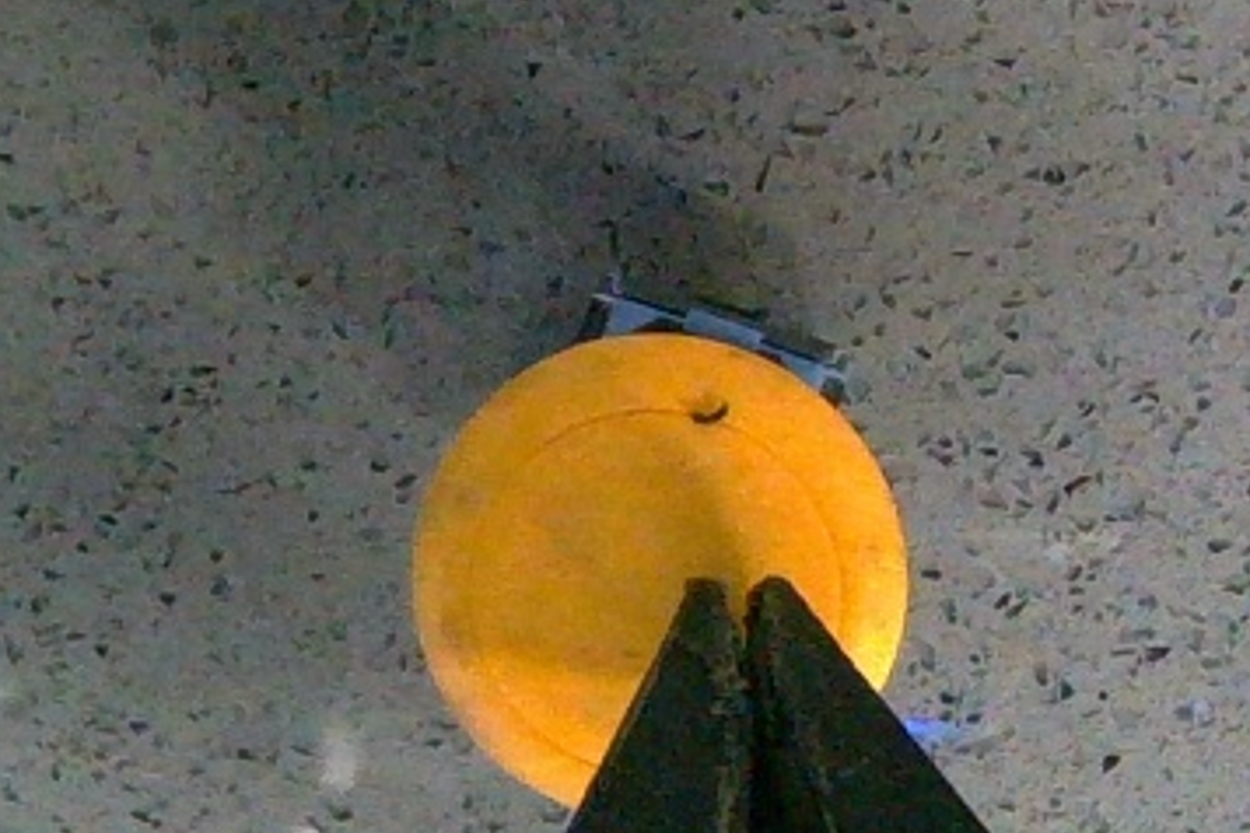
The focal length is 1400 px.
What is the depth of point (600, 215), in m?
0.170
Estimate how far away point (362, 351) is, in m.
0.173
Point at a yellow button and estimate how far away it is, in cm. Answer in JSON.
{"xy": [600, 505], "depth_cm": 9.8}
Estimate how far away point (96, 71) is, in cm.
17.3
